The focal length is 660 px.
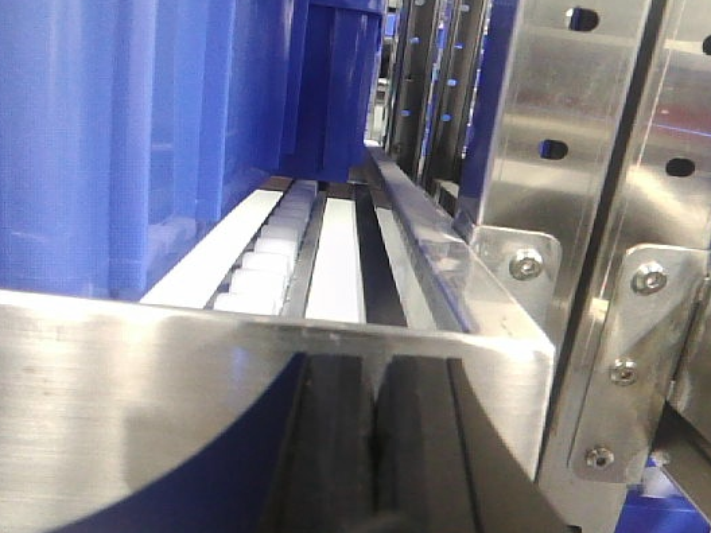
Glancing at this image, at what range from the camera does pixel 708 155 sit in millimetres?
267

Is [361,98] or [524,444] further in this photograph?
[361,98]

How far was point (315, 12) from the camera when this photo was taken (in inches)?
22.85

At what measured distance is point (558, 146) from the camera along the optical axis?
0.857ft

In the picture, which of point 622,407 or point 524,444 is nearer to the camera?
point 524,444

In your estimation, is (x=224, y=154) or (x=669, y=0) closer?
(x=669, y=0)

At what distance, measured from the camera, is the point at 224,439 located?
0.09 m

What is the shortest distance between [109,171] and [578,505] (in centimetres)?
28.3

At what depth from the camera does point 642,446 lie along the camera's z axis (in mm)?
325

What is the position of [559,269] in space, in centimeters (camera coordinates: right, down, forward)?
(8.7, 0.1, 28.4)

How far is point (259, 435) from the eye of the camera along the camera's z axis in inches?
3.38

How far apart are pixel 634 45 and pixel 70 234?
8.10 inches

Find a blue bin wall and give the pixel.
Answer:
(96, 127)

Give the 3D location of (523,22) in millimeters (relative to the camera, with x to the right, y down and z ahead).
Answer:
(61, -88, 240)

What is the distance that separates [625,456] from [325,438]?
0.28 metres

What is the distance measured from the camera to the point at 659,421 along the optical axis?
32.1 cm

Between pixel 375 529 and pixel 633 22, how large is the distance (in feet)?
0.76

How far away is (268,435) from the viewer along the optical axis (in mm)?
86
